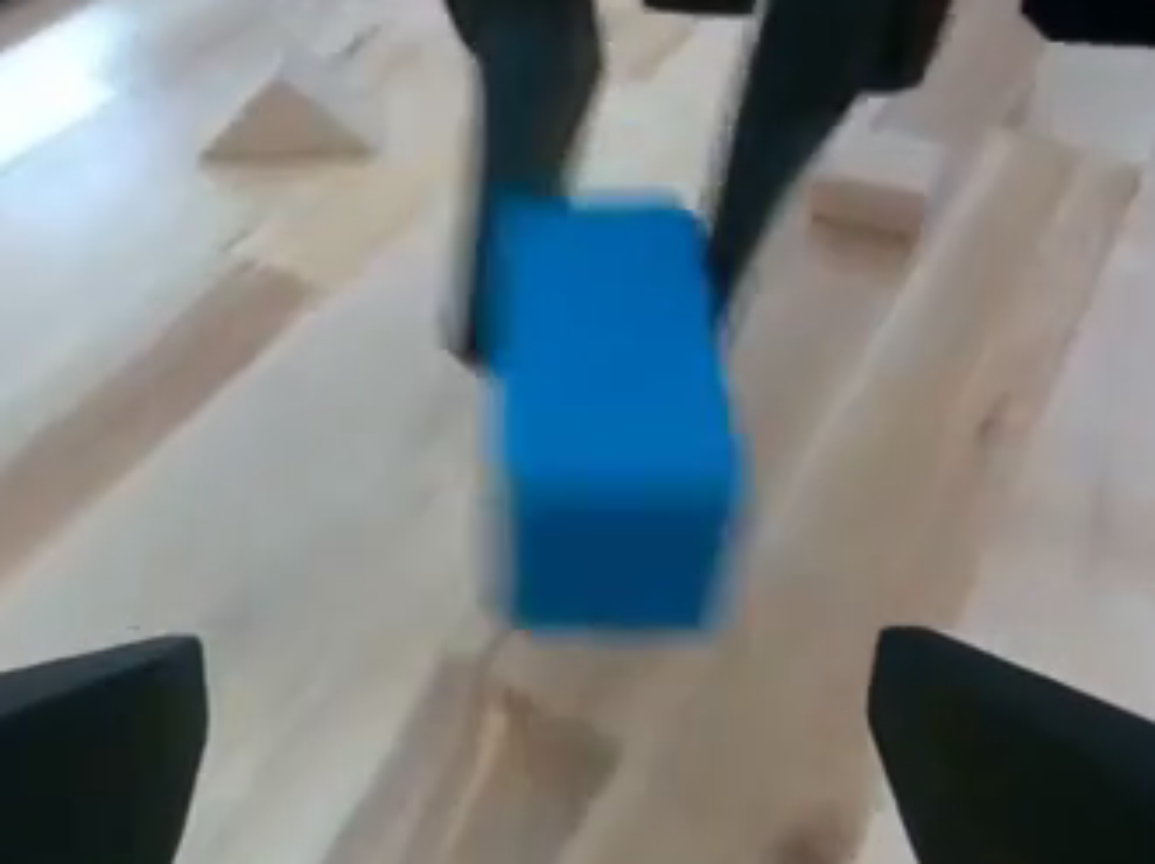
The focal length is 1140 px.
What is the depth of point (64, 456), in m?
0.27
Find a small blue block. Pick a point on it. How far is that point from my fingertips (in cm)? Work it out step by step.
Where the fingertips would meet: pixel (537, 687), depth ≈ 11.0 cm
Small blue block: pixel (617, 438), depth ≈ 13.1 cm
Forward = object depth − fingertip depth = 13.1 − 11.0 = 2.1 cm
Right of the fingertips ≈ 1.1 cm
Down from the fingertips ≈ -2.5 cm
Total distance = √(forward² + right² + down²) = √(2.1² + 1.1² + (-2.5)²) = 3.4 cm
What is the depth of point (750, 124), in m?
0.17
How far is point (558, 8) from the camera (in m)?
0.18
